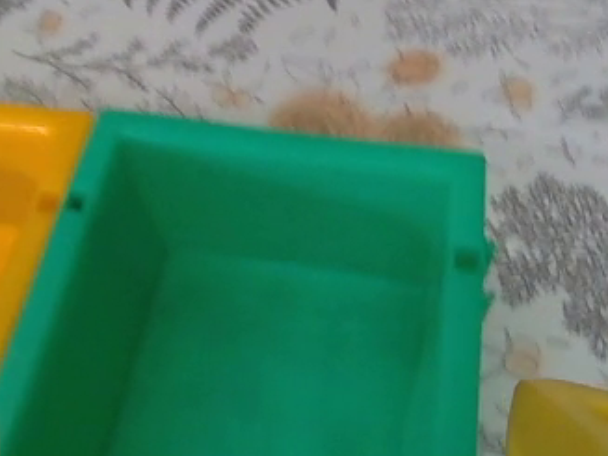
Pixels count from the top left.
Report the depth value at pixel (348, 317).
Roughly 27.0 centimetres.
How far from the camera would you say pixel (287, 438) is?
Roughly 25.2 centimetres.
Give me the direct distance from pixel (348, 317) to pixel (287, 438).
Roughly 4.7 centimetres.
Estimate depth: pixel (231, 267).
Roughly 28.0 centimetres.
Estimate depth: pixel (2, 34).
Roughly 35.1 centimetres.
